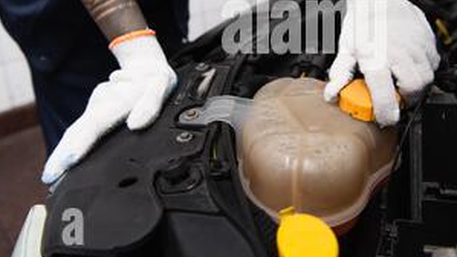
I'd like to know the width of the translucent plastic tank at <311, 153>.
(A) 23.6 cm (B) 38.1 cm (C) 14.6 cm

C

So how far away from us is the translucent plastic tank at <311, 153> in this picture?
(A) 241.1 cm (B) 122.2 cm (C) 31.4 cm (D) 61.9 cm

D

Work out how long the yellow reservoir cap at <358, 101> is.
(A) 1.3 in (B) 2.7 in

B

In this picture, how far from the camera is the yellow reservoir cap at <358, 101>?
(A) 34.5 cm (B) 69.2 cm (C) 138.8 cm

B

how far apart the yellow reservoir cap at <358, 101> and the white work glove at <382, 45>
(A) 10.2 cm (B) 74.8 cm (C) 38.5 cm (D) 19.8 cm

A

